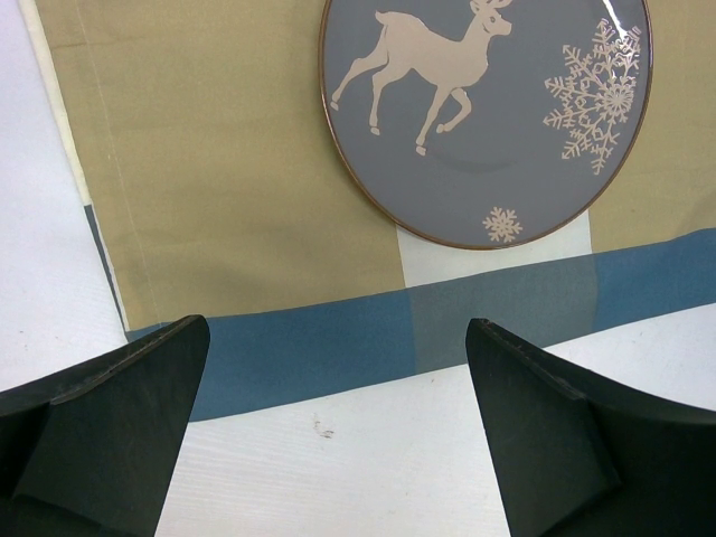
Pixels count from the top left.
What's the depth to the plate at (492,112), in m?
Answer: 0.278 metres
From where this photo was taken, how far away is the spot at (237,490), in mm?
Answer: 311 millimetres
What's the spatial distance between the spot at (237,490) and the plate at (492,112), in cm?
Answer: 31.3 centimetres
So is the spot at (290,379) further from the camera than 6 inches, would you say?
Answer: Yes
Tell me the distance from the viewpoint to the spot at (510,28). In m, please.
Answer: 0.269 metres
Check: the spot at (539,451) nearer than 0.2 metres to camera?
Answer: Yes
